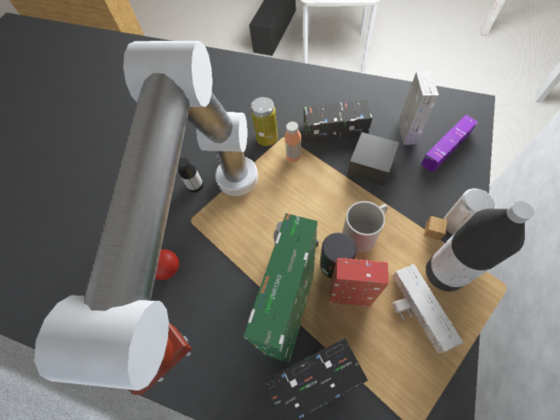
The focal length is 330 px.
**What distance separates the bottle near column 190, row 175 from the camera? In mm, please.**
851

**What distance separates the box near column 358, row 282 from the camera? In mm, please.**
588

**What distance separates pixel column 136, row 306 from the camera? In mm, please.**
339

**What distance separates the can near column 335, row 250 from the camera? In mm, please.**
693

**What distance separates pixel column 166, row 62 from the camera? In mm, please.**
435

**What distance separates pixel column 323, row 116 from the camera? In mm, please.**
925

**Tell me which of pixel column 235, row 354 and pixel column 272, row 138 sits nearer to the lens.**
pixel column 235, row 354

